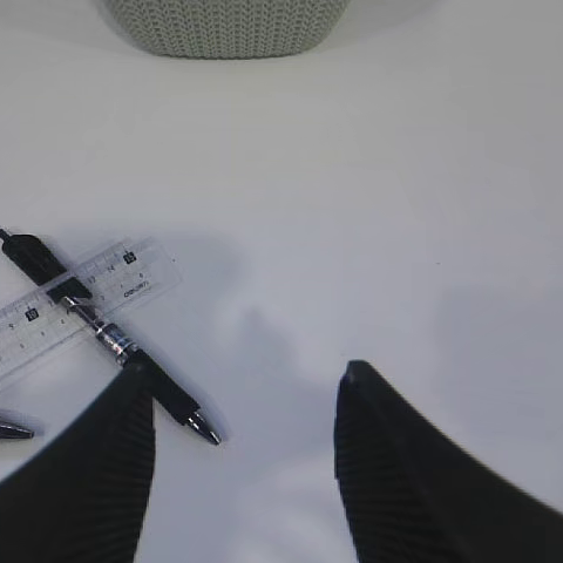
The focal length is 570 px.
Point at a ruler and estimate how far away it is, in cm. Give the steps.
Position in the image: (129, 272)
Edges: (7, 305), (37, 357)
Apparent span = √((37 − 7)² + (357 − 305)²) = 60 px
Actual span ≈ 2.8 cm
Depth = focal length × actual span / apparent span = 570 × 2.8 / 60 = 26.6 cm
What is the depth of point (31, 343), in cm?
25.8
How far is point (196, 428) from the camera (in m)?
0.245
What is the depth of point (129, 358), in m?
0.255
